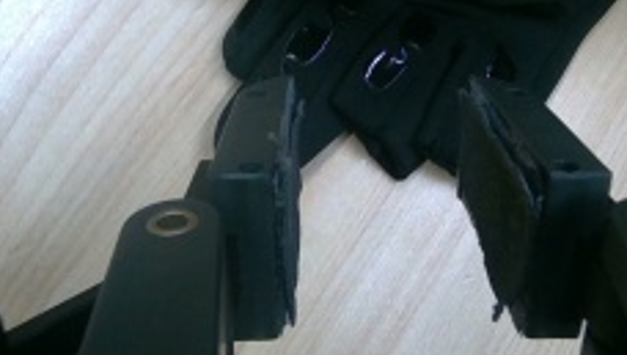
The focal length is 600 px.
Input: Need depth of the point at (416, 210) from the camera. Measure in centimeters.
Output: 19.2 centimetres
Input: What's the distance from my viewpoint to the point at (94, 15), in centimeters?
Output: 18.2 centimetres
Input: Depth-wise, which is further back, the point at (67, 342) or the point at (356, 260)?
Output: The point at (356, 260)
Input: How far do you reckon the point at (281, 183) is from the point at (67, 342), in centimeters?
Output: 3.3 centimetres
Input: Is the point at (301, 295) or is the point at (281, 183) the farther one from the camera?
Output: The point at (301, 295)
